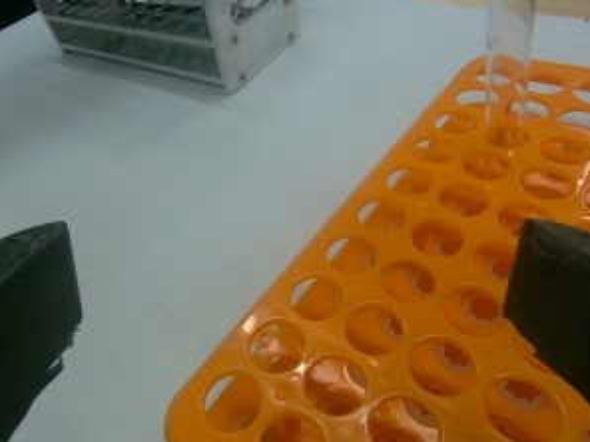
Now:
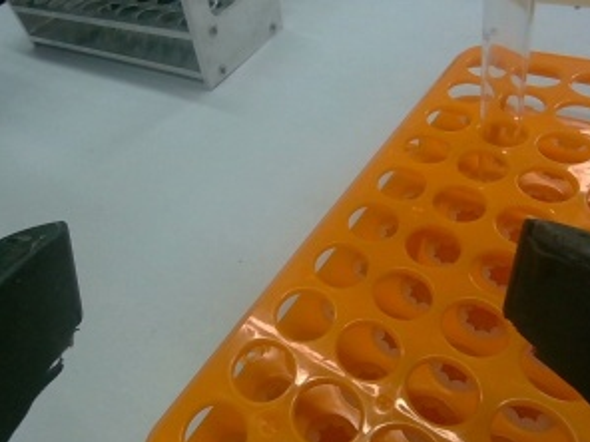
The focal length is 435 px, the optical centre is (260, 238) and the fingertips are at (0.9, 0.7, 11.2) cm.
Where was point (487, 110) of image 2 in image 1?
[492, 115]
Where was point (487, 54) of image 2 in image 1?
[491, 63]
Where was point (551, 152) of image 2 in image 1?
[552, 154]
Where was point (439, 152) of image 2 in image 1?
[446, 153]
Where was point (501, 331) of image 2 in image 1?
[500, 320]
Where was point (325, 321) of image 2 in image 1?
[336, 304]
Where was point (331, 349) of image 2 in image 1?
[340, 327]
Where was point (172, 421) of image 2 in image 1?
[193, 388]
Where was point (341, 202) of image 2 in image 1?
[353, 197]
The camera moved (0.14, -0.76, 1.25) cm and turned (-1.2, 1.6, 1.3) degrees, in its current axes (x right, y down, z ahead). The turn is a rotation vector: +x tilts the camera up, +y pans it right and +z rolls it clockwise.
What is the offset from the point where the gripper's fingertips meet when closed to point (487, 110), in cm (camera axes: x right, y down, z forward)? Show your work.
Same point in image 1: (492, 115)
Lens distortion: small
With the camera's turn undone = (492, 115) rotated by (1.2, -1.6, -1.3) degrees = (475, 102)
Disparity in x = 475 − 487 = -12 px
Pixels from centre = 475 − 260 = 215 px
Depth = (focal length × move right − pixels from centre × move ahead) / disparity = (435 × 0.14 − 215 × 1.25) / (-12) = (60.9 − 268.75) / (-12) = -207.85 / (-12) = 17.3 cm
Right of the camera = (x − centre x) × depth / focal length = (487 − 260) × 17.3 / 435 = 9.0 cm
Down from the camera = (y − centre y) × depth / focal length = (110 − 238) × 17.3 / 435 = -5.1 cm
Offset = (right, down, depth) − fingertips = (9.0, -5.1, 17.3) − (0.9, 0.7, 11.2) = (8.1, -5.8, 6.1) cm
Would closing now pinch that exact spot? no
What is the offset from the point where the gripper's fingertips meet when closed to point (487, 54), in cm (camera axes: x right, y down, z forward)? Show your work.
Same point in image 1: (491, 63)
Lens distortion: small
With the camera's turn undone = (491, 63) rotated by (1.2, -1.6, -1.3) degrees = (474, 50)
Disparity in x = 474 − 487 = -13 px
Pixels from centre = 474 − 260 = 214 px
Depth = (focal length × move right − pixels from centre × move ahead) / disparity = (435 × 0.14 − 214 × 1.25) / (-13) = (60.9 − 267.5) / (-13) = -206.6 / (-13) = 15.9 cm
Right of the camera = (x − centre x) × depth / focal length = (487 − 260) × 15.9 / 435 = 8.3 cm
Down from the camera = (y − centre y) × depth / focal length = (54 − 238) × 15.9 / 435 = -6.7 cm
Offset = (right, down, depth) − fingertips = (8.3, -6.7, 15.9) − (0.9, 0.7, 11.2) = (7.4, -7.4, 4.7) cm
Would closing now pinch that exact spot? no
